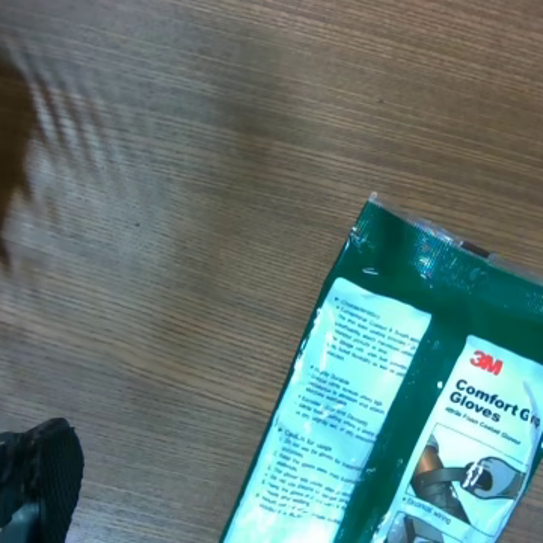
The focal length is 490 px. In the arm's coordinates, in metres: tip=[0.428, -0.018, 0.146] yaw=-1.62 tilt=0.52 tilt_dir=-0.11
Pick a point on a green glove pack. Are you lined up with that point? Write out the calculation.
Green glove pack: pixel (439, 394)
Going straight down, the gripper lands at: (322, 360)
Gap right in the image ≈ 0.057 m
Gap up in the image ≈ -0.016 m
Image right, in the arm's axes = (cos(yaw), sin(yaw)) = (cos(-1.62), sin(-1.62)) = (-0.049, -0.999)
Image up, in the arm's axes = (-sin(yaw), cos(yaw)) = (0.999, -0.049)
Move = gap right × image right + gap up × image up = 0.057 × (-0.049, -0.999) + (-0.016) × (0.999, -0.049) = (-0.019, -0.056) m
Target = tip + move = (0.428, -0.018) + (-0.019, -0.056) = (0.409, -0.074) m
Distance to move = √((-0.019)² + (-0.056)²) = 0.059 m
Lined up (within 0.02 m)? 0.059 ≥ 0.02, so no
